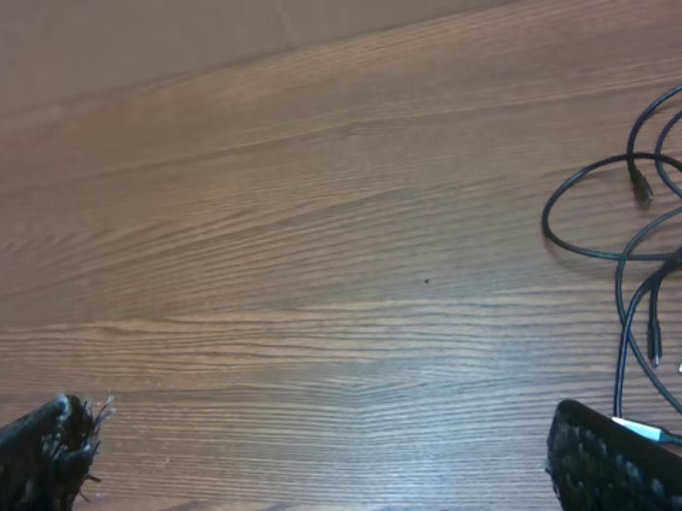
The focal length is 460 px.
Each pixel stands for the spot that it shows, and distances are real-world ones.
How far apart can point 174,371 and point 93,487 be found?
0.117 metres

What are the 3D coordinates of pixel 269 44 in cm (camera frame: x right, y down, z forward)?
(-9.6, -28.2, 61.0)

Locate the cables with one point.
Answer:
[672,242]

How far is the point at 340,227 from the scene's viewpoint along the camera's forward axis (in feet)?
1.512

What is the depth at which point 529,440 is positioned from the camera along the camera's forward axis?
0.335m

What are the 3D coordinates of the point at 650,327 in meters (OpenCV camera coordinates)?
(0.230, 0.054, 0.348)

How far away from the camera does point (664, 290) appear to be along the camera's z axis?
36.1 cm

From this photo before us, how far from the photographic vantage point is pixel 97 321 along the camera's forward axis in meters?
0.479

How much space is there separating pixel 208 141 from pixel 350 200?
0.718 ft

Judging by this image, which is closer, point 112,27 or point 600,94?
point 600,94

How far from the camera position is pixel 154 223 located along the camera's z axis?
1.727 ft

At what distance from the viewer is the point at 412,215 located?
0.448 meters

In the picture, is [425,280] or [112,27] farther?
[112,27]

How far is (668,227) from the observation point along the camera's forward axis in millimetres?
383

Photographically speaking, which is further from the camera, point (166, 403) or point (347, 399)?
point (166, 403)

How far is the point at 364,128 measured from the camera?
0.516 metres

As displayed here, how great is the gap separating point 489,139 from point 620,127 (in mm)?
117

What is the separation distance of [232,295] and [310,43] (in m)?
0.364
